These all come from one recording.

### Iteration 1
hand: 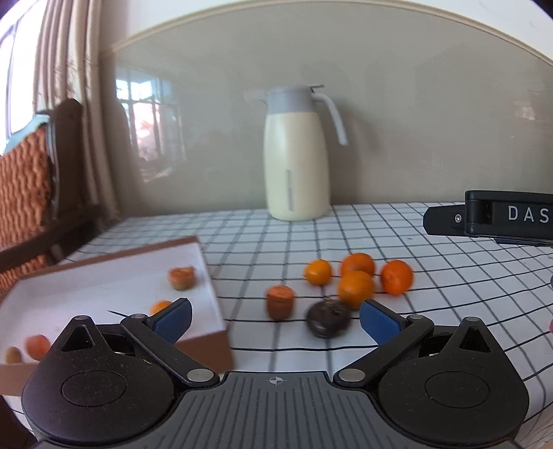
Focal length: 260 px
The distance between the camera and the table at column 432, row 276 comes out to 28.4cm.

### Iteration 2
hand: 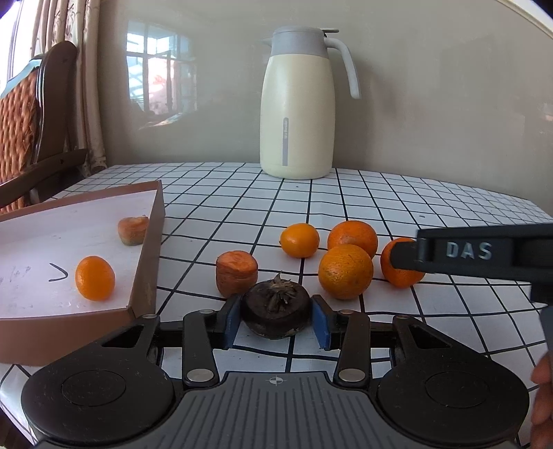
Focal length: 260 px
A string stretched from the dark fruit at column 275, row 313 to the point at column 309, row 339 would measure 3.6cm.
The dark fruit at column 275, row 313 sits 13.0cm from the camera.

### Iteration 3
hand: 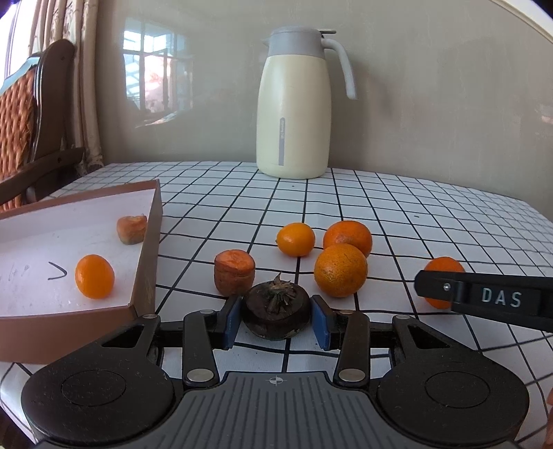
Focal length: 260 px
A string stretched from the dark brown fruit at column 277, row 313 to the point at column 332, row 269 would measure 5.8cm.

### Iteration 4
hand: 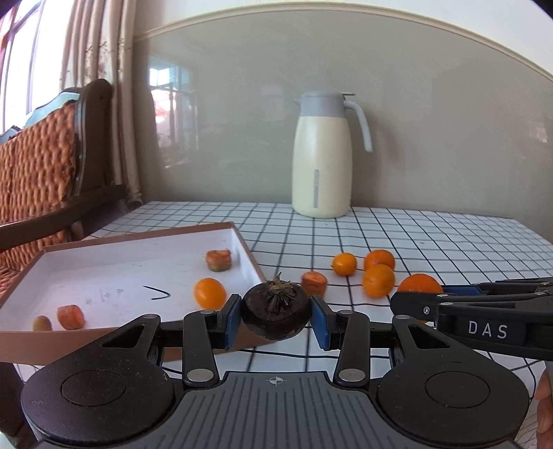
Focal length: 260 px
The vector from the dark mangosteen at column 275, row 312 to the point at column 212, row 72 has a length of 68.3cm.
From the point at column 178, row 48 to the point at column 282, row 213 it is 57.3cm.
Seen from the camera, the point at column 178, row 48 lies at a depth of 55.2cm.
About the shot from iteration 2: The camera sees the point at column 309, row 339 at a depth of 14.9cm.
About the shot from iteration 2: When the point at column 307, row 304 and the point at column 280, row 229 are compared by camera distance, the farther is the point at column 280, row 229.
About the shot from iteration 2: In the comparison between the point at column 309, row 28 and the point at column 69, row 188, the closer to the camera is the point at column 309, row 28.
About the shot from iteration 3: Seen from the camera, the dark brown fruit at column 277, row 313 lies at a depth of 13.1cm.
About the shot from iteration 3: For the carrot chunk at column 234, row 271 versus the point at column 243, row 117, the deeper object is the point at column 243, row 117.
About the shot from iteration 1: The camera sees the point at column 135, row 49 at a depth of 50.9cm.
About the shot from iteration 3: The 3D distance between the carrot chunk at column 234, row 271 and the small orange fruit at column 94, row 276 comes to 10.7cm.
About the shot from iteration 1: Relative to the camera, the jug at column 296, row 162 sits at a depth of 46.7cm.
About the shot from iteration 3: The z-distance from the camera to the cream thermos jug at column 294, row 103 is 36.7cm.
